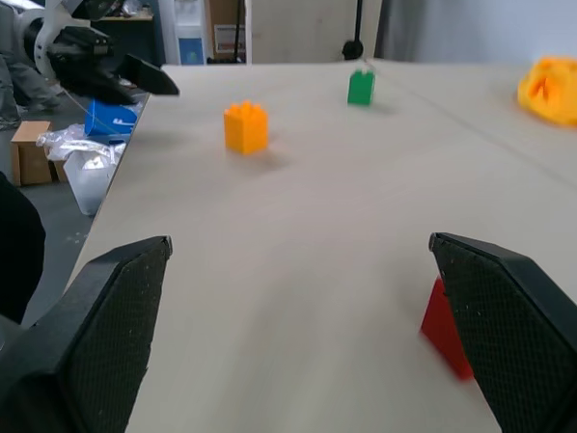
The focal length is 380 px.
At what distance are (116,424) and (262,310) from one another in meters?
0.14

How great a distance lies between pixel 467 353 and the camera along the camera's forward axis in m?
0.09

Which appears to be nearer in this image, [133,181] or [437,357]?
[437,357]

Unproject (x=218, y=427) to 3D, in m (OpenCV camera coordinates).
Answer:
(-0.028, 0.086, 0.154)

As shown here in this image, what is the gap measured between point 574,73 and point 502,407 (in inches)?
22.93

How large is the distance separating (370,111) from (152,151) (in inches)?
11.32

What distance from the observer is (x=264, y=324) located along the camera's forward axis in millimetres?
201

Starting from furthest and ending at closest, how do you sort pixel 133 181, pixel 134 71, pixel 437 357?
pixel 134 71 → pixel 133 181 → pixel 437 357

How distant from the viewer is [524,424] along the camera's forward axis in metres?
0.07

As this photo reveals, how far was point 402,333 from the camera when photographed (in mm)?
197

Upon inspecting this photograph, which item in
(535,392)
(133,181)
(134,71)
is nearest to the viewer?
(535,392)

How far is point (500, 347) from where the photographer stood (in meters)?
0.07

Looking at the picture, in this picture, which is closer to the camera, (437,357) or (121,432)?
(121,432)

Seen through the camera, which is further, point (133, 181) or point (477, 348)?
point (133, 181)

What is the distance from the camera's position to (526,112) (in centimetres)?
53.2

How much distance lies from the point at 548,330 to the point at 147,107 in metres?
0.51

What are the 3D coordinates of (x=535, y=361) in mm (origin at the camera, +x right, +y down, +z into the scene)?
(42, 25, 64)

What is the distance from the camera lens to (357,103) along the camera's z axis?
20.72 inches

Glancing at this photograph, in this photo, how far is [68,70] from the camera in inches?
14.75

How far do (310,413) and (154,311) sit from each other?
3.98 inches

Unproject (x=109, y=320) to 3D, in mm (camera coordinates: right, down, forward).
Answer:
(-31, 18, 66)

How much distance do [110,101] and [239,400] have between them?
348 mm

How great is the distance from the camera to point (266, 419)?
0.517 ft
